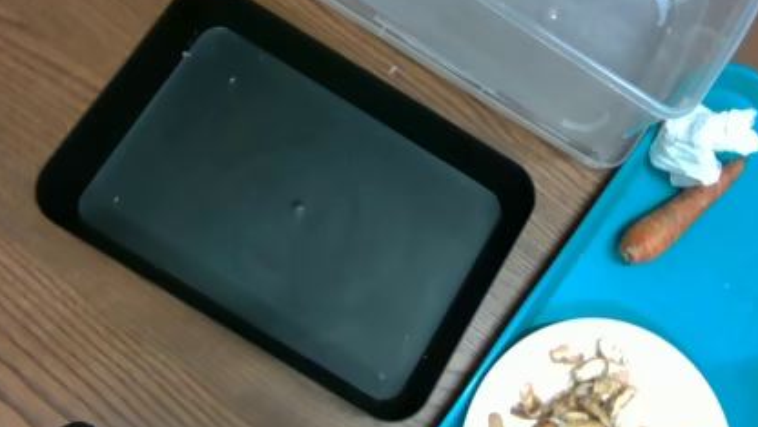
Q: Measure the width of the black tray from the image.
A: 19.0 centimeters
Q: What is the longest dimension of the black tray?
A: 27.4 centimeters
